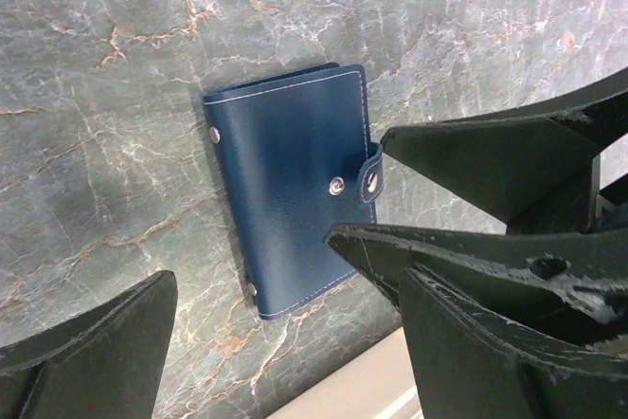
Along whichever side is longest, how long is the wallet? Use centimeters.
10.5
